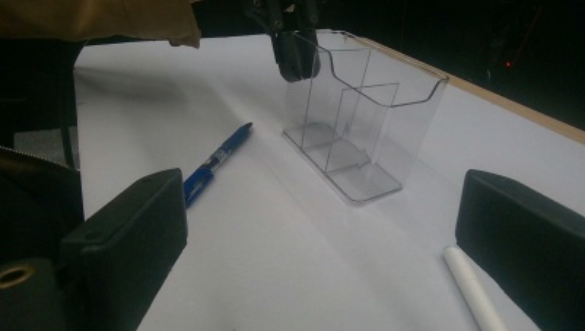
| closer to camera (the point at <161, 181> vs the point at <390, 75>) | The point at <161, 181>. |
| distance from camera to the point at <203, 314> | 17.5 cm. |
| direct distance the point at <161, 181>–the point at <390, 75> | 23.2 cm. |
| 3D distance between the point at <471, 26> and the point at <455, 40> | 8.0 cm. |
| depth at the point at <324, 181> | 27.8 cm. |
